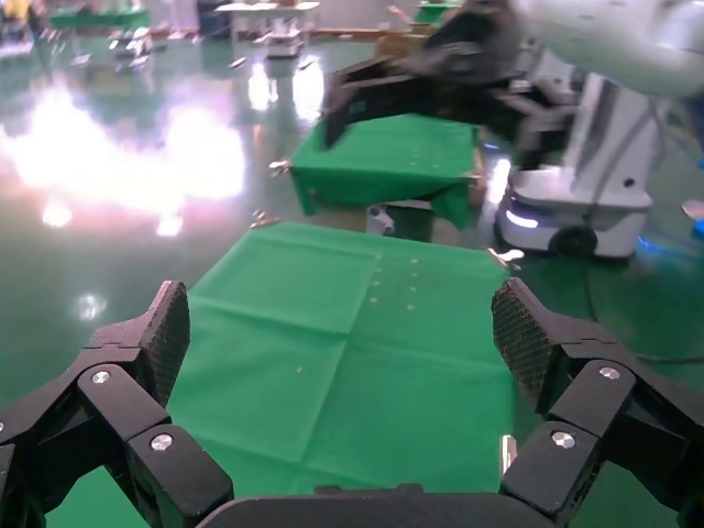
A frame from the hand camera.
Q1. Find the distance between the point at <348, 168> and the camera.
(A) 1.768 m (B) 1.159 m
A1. A

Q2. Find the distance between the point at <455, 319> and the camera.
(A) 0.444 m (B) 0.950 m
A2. B

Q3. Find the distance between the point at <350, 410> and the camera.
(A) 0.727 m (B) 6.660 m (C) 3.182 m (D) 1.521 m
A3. A

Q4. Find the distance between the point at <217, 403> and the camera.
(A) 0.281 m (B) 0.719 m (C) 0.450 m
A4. B

